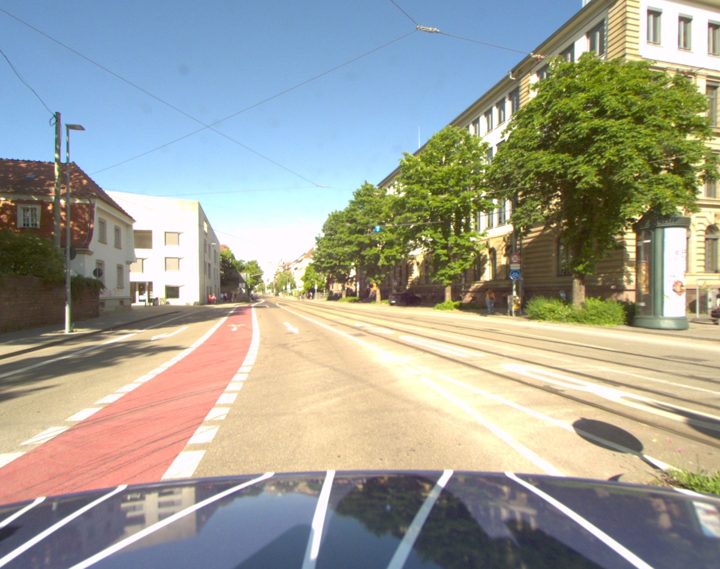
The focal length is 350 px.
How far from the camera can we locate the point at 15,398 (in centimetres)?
558

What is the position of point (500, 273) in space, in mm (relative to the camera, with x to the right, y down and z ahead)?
(12148, -897, 31903)

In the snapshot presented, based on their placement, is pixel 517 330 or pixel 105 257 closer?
pixel 517 330

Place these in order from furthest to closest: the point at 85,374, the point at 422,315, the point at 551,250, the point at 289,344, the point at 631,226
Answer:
1. the point at 551,250
2. the point at 422,315
3. the point at 631,226
4. the point at 289,344
5. the point at 85,374

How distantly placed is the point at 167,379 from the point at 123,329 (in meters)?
13.2

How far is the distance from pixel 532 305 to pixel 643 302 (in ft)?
17.0

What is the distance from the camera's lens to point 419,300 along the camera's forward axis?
40464 mm

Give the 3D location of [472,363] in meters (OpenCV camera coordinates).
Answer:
(2.53, 1.82, 8.13)

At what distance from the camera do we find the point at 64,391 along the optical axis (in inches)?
236

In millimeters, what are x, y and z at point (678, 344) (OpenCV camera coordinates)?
(10118, 1943, 12003)

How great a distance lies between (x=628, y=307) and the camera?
17328 mm

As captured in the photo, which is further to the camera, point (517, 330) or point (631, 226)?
point (631, 226)

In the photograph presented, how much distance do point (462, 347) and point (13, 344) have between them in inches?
590

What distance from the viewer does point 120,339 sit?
507 inches

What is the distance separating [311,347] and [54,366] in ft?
22.2

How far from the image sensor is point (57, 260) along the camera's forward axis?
15945 mm

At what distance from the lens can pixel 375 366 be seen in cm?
784

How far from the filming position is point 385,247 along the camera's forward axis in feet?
139

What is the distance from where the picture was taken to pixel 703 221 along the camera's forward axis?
23.5 metres

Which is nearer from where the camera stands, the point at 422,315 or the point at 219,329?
the point at 219,329

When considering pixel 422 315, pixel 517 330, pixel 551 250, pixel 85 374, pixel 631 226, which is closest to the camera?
pixel 85 374

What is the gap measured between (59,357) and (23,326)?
7268mm

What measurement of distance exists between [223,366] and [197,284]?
132 feet
